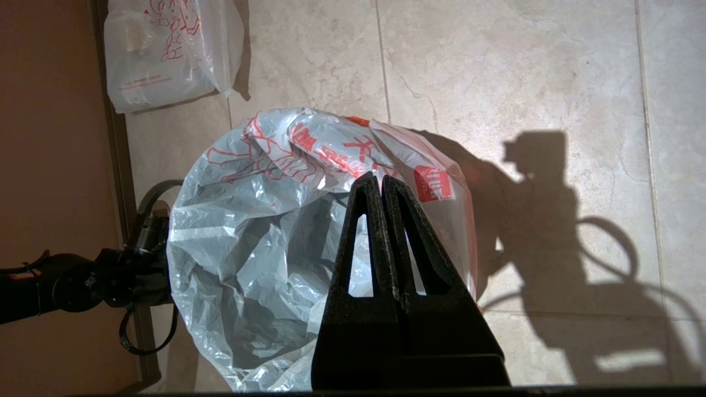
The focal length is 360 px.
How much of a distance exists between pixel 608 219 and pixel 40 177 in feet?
2.99

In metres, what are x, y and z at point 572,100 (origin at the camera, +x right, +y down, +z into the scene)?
(0.260, -0.118, 0.421)

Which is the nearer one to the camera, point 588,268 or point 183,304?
point 183,304

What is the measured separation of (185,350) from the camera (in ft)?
2.46

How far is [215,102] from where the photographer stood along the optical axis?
26.17 inches

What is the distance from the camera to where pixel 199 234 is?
35.0 centimetres

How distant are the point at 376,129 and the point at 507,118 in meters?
0.28

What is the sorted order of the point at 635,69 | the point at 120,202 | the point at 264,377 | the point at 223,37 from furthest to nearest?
the point at 120,202 > the point at 223,37 > the point at 635,69 > the point at 264,377

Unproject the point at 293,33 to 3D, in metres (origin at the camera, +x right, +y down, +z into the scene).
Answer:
(-0.102, -0.270, 0.576)

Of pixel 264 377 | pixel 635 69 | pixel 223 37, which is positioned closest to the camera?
pixel 264 377

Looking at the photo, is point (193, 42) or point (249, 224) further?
point (193, 42)

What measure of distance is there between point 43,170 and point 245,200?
1.791 feet

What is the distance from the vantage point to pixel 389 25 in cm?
50.8

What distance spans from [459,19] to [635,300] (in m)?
0.41

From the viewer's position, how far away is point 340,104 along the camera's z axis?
55.7 centimetres

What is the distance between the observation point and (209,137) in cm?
68.1

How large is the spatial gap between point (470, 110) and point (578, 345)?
32.7cm

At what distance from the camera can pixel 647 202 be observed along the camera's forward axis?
397mm

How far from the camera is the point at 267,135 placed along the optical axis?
287 mm

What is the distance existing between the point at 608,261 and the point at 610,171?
4.16 inches

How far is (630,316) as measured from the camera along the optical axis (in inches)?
16.15

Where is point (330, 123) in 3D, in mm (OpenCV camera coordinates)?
(-18, -55, 258)

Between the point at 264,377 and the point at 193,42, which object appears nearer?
the point at 264,377
